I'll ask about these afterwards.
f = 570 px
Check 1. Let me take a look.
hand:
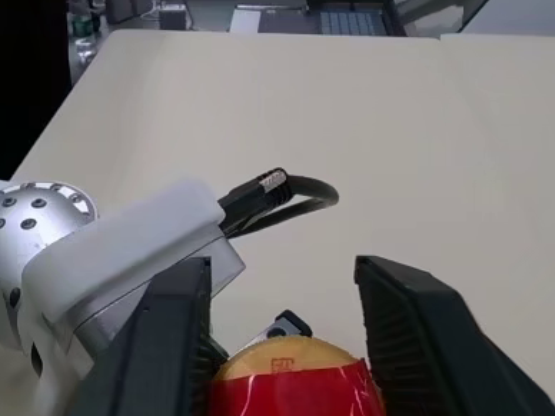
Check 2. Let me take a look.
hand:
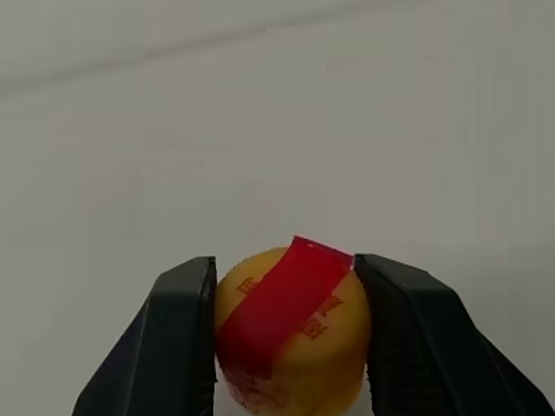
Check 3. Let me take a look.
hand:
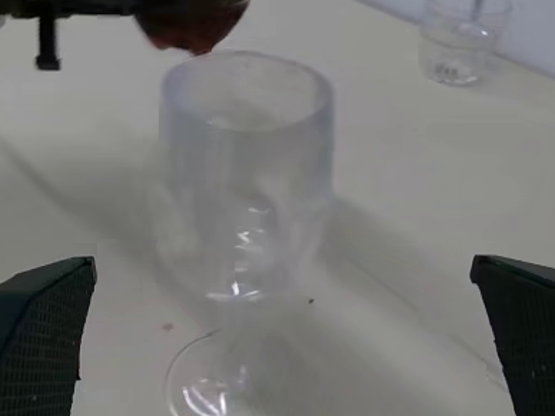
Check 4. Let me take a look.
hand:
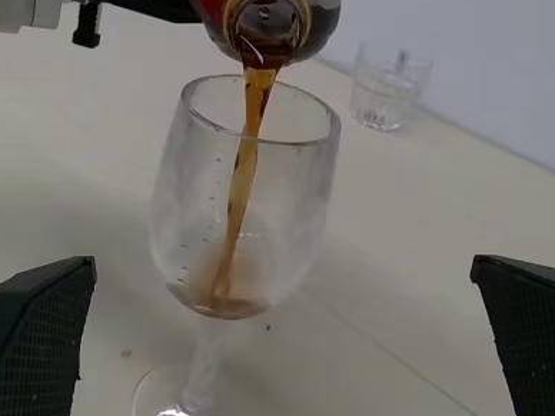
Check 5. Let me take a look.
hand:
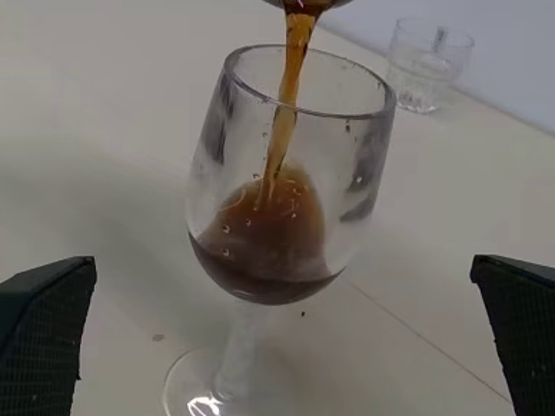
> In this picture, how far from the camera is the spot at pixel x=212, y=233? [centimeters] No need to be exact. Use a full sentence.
From the viewpoint of this photo, the spot at pixel x=212, y=233 is 20 cm away.
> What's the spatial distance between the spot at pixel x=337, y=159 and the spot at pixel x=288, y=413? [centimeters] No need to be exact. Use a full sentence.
The straight-line distance between the spot at pixel x=337, y=159 and the spot at pixel x=288, y=413 is 16 cm.
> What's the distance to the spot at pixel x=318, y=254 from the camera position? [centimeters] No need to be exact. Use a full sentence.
The camera depth at the spot at pixel x=318, y=254 is 20 cm.
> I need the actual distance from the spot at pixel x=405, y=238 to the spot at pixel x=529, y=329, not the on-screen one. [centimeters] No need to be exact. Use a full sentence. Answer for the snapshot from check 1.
A string stretched from the spot at pixel x=405, y=238 to the spot at pixel x=529, y=329 would measure 10 cm.
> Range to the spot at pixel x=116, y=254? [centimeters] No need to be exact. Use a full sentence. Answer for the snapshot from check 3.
The spot at pixel x=116, y=254 appears at a camera distance of 37 cm.
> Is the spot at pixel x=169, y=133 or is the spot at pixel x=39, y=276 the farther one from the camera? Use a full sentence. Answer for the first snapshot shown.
Of the two, the spot at pixel x=169, y=133 and the spot at pixel x=39, y=276, the farther is the spot at pixel x=169, y=133.
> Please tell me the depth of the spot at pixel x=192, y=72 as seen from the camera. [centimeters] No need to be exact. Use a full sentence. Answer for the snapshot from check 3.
The camera's distance to the spot at pixel x=192, y=72 comes out to 20 cm.
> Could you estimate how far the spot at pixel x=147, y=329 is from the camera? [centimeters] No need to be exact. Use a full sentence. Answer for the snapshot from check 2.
The camera is separated from the spot at pixel x=147, y=329 by 7 cm.
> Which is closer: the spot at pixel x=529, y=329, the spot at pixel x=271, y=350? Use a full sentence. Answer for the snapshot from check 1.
Between the spot at pixel x=529, y=329 and the spot at pixel x=271, y=350, the one more in the foreground is the spot at pixel x=271, y=350.
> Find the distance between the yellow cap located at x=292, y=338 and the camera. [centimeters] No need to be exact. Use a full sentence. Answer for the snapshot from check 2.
The range from the camera to the yellow cap located at x=292, y=338 is 8 cm.
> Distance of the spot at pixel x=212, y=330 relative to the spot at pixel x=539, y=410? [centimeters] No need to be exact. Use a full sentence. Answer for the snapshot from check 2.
The distance of the spot at pixel x=539, y=410 from the spot at pixel x=212, y=330 is about 4 cm.
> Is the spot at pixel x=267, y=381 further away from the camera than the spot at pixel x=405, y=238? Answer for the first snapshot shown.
No
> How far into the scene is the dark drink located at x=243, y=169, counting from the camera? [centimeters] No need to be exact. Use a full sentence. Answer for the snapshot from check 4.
The camera is separated from the dark drink located at x=243, y=169 by 18 cm.
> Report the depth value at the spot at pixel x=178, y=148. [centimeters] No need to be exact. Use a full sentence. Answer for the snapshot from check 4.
The spot at pixel x=178, y=148 lies at roughly 19 cm from the camera.
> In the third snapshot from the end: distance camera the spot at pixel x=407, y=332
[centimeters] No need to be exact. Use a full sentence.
The camera sees the spot at pixel x=407, y=332 at a depth of 35 cm.
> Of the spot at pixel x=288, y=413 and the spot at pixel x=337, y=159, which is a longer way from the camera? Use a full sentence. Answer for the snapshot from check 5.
Out of the spot at pixel x=288, y=413 and the spot at pixel x=337, y=159, the one further from the camera is the spot at pixel x=288, y=413.
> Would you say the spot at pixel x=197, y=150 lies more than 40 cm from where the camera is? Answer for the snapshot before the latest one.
No
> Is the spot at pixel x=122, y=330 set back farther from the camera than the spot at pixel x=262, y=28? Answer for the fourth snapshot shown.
Yes
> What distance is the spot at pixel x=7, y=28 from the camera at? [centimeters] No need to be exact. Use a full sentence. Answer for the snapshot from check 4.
The distance between the lens and the spot at pixel x=7, y=28 is 21 cm.
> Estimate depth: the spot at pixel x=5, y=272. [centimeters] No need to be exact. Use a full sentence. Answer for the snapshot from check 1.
From the lens, the spot at pixel x=5, y=272 is about 20 cm away.
